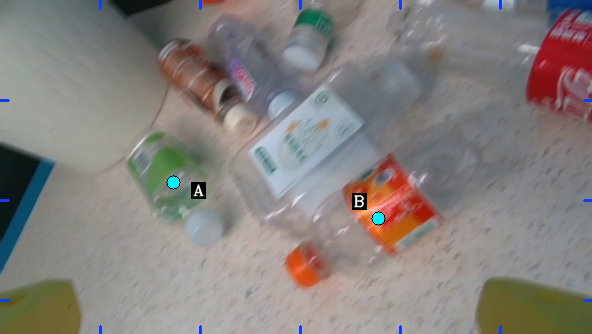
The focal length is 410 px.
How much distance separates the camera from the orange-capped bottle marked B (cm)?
Somewhere near 26.2 cm.

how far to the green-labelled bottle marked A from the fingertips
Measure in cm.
About 30.3 cm from the green-labelled bottle marked A.

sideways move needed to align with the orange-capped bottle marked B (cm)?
Close to 6.7 cm to the right.

